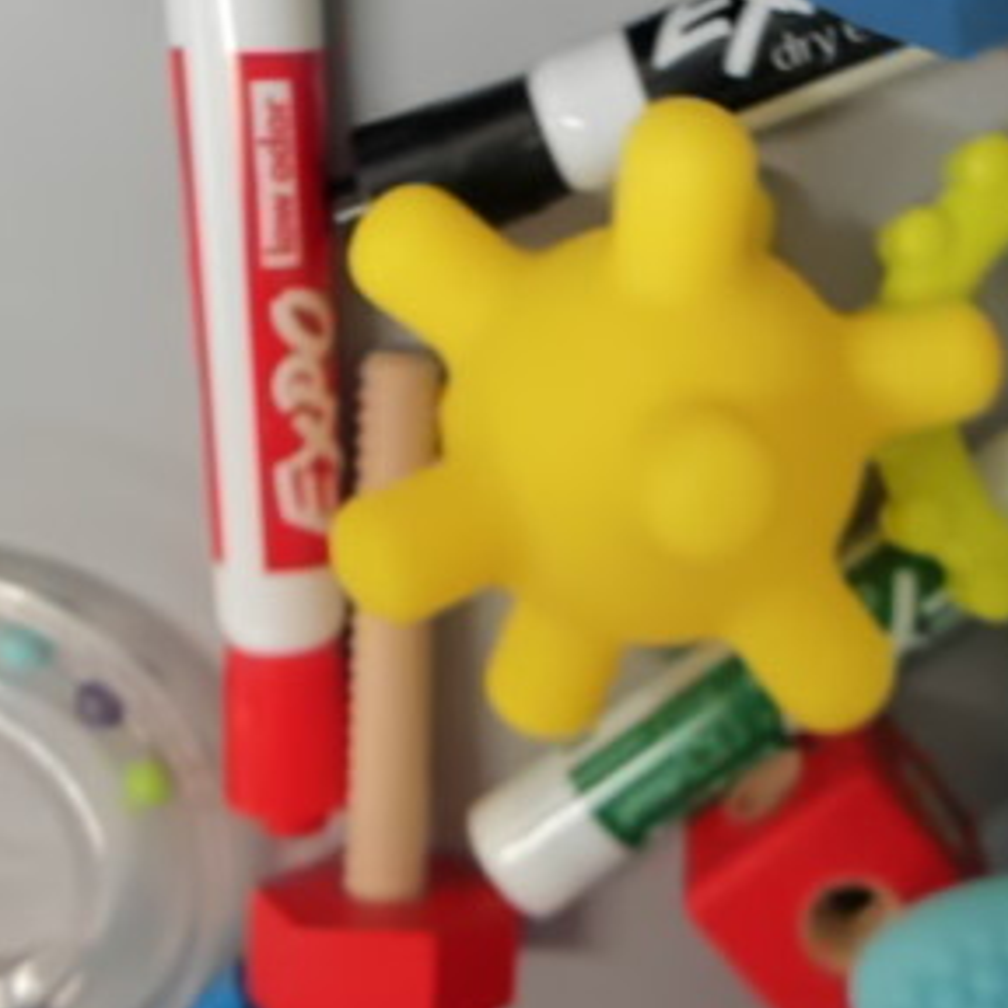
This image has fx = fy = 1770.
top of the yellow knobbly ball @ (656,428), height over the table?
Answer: Approx. 0.063 m
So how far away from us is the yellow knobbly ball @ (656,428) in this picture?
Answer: Approx. 0.179 m
